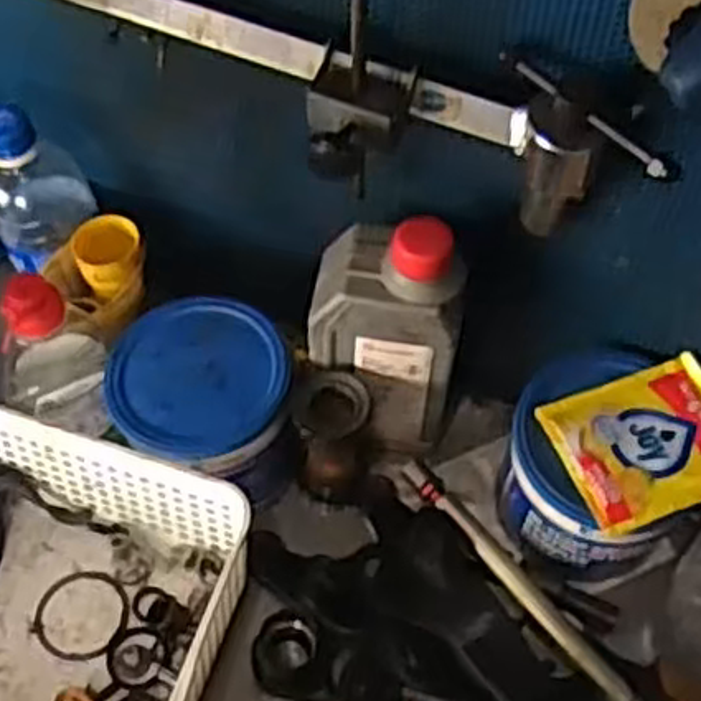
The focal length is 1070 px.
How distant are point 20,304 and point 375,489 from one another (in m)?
0.231

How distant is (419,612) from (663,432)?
0.162 metres

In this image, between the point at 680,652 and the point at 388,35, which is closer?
the point at 388,35

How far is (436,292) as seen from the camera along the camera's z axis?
0.541 metres

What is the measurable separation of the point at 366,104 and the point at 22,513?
33.8cm

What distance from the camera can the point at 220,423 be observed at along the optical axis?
578 millimetres

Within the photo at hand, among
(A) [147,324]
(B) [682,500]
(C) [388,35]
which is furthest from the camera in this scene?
(A) [147,324]

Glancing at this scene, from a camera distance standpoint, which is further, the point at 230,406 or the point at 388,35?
the point at 230,406

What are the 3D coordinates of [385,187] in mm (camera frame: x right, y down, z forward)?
(19, -89, 586)

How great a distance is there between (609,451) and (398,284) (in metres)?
0.141

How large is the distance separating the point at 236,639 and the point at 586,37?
36.7 cm

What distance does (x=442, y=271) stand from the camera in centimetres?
53.2

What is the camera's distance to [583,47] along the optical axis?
0.467 meters

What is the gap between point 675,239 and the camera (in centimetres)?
53.7

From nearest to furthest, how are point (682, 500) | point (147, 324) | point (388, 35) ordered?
point (388, 35), point (682, 500), point (147, 324)

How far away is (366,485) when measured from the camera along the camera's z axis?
0.637 metres

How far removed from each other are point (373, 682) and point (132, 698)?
0.427 feet

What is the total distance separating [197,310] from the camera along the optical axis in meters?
0.616

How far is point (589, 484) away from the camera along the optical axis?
1.821 feet

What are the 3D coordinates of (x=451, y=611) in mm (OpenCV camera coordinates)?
(54, 141, 584)

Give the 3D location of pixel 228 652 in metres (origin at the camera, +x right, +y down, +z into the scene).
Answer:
(-0.068, 0.168, 0.596)

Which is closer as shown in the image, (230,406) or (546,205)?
(546,205)

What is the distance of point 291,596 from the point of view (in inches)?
23.89
